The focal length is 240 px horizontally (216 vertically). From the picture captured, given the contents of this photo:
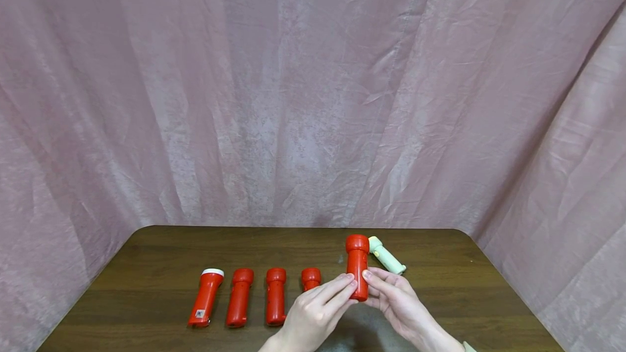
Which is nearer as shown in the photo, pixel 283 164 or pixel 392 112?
pixel 392 112

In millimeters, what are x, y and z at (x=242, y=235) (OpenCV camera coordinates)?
(-209, 196, 714)

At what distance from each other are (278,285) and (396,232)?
0.409 m

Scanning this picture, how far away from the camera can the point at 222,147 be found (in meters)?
0.543

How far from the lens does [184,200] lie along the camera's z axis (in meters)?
0.644

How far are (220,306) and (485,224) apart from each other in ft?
2.567

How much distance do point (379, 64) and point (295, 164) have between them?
11.72 inches

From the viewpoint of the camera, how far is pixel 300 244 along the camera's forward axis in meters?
0.694

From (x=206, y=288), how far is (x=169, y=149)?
34.9cm

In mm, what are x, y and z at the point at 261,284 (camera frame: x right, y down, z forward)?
(-121, 284, 567)

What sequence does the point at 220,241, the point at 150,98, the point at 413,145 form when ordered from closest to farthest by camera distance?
the point at 150,98, the point at 413,145, the point at 220,241

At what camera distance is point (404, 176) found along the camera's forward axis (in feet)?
2.029

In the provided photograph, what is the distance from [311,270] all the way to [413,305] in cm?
26.5

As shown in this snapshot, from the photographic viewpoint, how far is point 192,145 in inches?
21.35

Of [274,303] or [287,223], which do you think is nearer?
[274,303]

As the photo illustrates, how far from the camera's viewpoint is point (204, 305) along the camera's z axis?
1.611 feet

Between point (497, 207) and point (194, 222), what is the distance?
0.891m

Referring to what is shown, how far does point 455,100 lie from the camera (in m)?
0.489

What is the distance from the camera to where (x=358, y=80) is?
45.4 centimetres

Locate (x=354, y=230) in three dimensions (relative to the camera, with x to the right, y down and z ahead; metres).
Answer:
(0.132, 0.193, 0.758)

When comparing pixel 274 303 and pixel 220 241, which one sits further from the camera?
pixel 220 241

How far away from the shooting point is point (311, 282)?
54.4 centimetres

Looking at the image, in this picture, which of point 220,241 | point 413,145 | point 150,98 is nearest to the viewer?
point 150,98
